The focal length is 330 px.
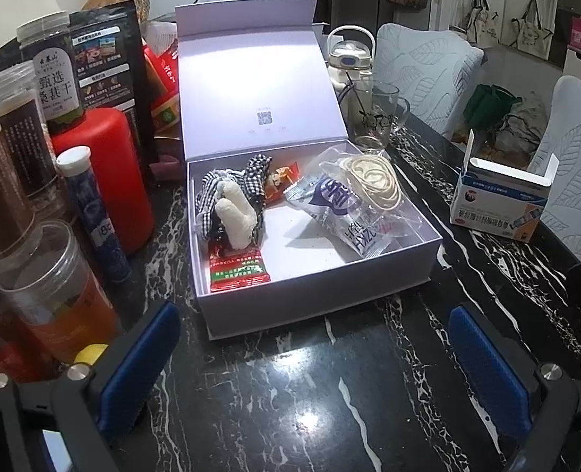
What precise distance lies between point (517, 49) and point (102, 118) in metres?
2.566

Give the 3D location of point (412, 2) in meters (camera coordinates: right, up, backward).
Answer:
(0.827, 1.599, -1.711)

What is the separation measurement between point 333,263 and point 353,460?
19.7 cm

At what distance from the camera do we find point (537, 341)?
24.0cm

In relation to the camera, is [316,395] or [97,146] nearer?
[316,395]

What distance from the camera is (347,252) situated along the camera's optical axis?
0.345 meters

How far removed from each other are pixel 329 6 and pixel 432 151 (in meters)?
3.667

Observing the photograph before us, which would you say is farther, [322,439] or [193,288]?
[193,288]

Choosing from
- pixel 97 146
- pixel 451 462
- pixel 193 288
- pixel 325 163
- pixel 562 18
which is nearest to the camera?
pixel 451 462

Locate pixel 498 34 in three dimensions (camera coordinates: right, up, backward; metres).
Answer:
(1.463, 1.399, -1.618)

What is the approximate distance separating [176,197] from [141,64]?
19.0 cm

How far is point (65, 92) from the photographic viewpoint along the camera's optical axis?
9.13 inches

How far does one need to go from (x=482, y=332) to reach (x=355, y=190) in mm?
254

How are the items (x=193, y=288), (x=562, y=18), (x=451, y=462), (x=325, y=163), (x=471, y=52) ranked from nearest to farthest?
1. (x=451, y=462)
2. (x=193, y=288)
3. (x=325, y=163)
4. (x=471, y=52)
5. (x=562, y=18)

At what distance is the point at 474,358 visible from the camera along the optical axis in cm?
8.6

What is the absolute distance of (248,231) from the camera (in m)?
0.318

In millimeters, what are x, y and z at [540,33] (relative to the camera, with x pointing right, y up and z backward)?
(1902, 1505, -1564)

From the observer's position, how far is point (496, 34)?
160.4cm

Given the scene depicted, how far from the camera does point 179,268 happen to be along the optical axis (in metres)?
0.335

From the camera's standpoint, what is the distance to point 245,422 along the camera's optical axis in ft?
0.703

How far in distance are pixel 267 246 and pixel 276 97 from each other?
8.42 inches

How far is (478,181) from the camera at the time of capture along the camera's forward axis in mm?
332

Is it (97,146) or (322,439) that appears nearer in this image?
(322,439)
